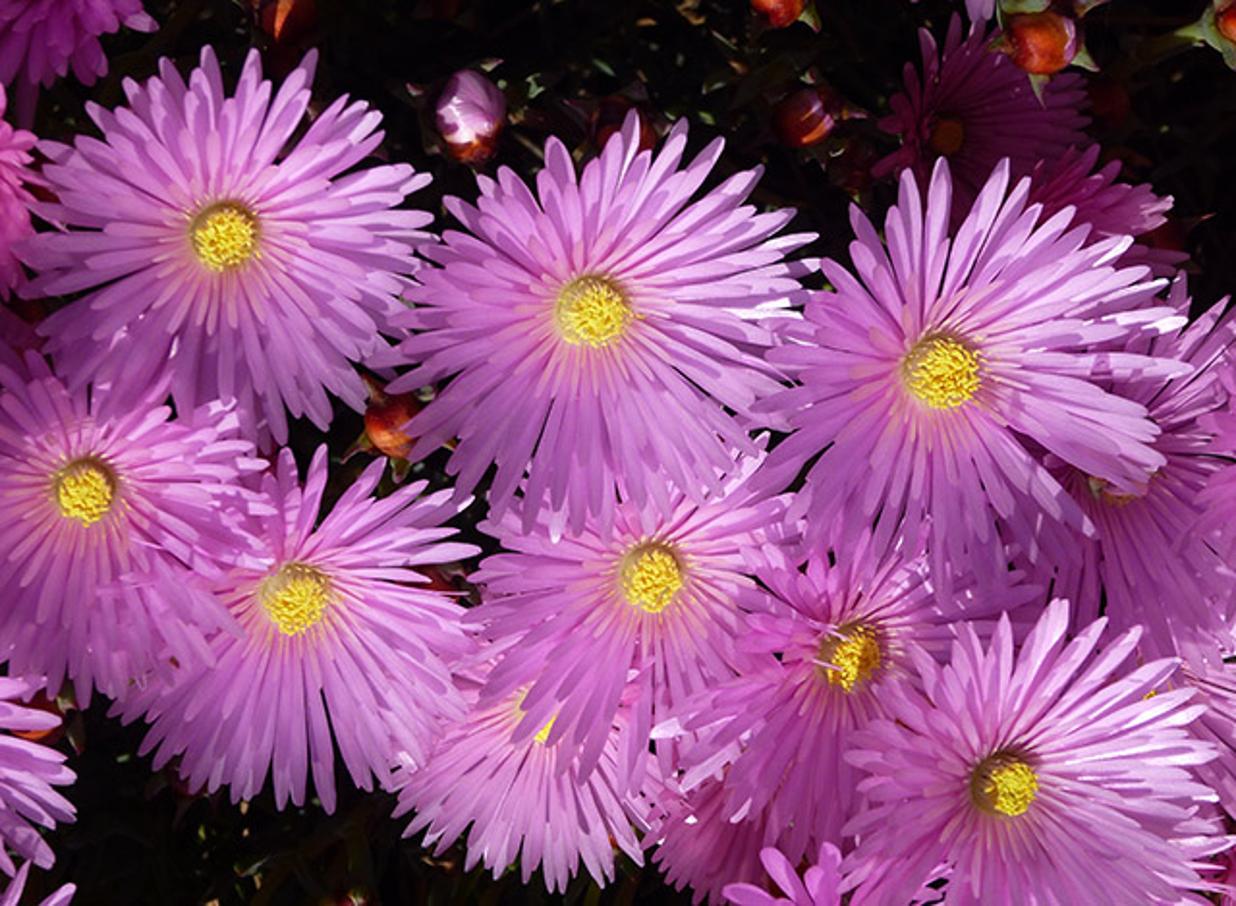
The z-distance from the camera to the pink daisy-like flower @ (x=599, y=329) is 23.7 cm.
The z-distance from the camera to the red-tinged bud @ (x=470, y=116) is 22.7 cm.
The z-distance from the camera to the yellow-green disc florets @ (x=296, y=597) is 24.7 cm.
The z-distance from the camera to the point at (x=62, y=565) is 23.8 cm.
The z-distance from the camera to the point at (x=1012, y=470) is 24.1 cm.
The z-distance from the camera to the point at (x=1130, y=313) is 23.2 cm.
